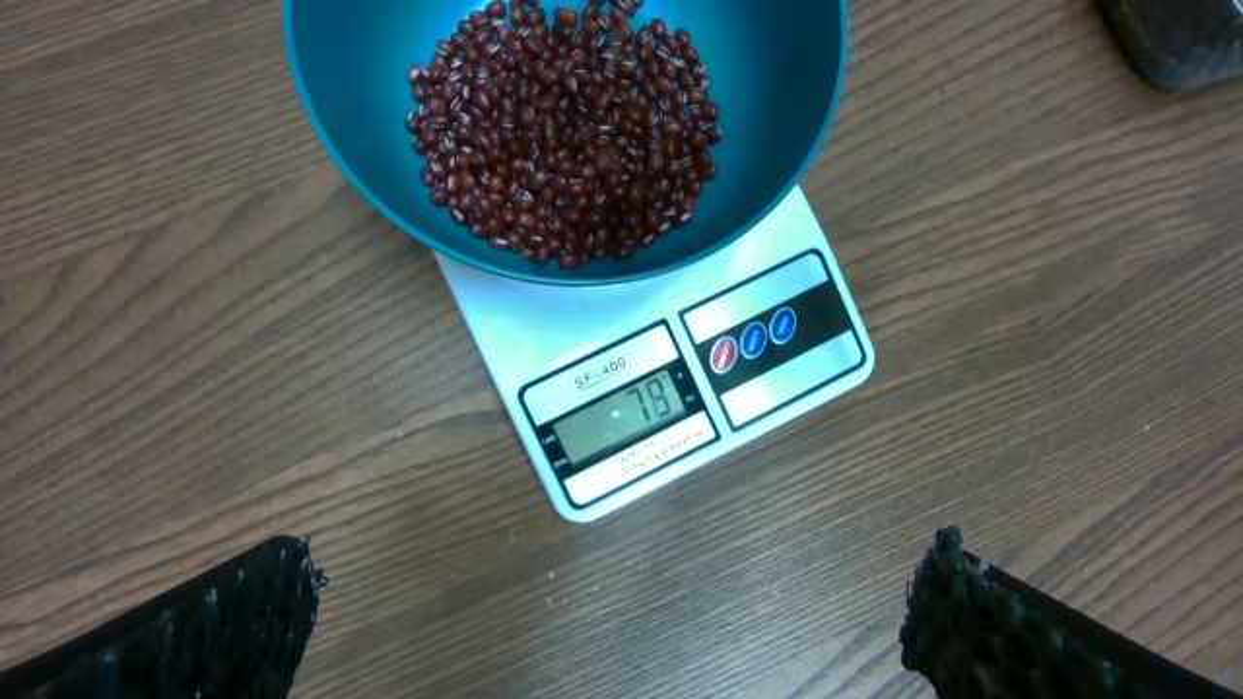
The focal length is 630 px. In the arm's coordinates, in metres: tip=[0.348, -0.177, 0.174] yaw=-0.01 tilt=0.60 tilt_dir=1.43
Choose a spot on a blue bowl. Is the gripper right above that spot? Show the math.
Blue bowl: pixel (770, 45)
Where the gripper would land: (585, 488)
Error right in the picture ~ 0.063 m
Error up in the picture ~ 0.164 m
Picture right, in the arm's axes = (cos(yaw), sin(yaw)) = (cos(-0.01), sin(-0.01)) = (1.000, -0.010)
Picture up, in the arm's axes = (-sin(yaw), cos(yaw)) = (0.010, 1.000)
Move = error right * picture right + error up * picture up = 0.063 * (1.000, -0.010) + 0.164 * (0.010, 1.000) = (0.065, 0.163) m
New position = tip + move = (0.348, -0.177) + (0.065, 0.163) = (0.413, -0.014) m
Length of the move = sqrt(0.065**2 + 0.163**2) = 0.175 m
Lined up (within 0.02 m)? 0.175 >= 0.02, so no
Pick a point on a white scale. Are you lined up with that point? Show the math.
White scale: pixel (657, 367)
Where the gripper would land: (585, 488)
Error right in the picture ~ 0.029 m
Error up in the picture ~ 0.049 m
Picture right, in the arm's axes = (cos(yaw), sin(yaw)) = (cos(-0.01), sin(-0.01)) = (1.000, -0.010)
Picture up, in the arm's axes = (-sin(yaw), cos(yaw)) = (0.010, 1.000)
Move = error right * picture right + error up * picture up = 0.029 * (1.000, -0.010) + 0.049 * (0.010, 1.000) = (0.029, 0.049) m
New position = tip + move = (0.348, -0.177) + (0.029, 0.049) = (0.377, -0.128) m
Length of the move = sqrt(0.029**2 + 0.049**2) = 0.057 m
Lined up (within 0.02 m)? 0.057 >= 0.02, so no
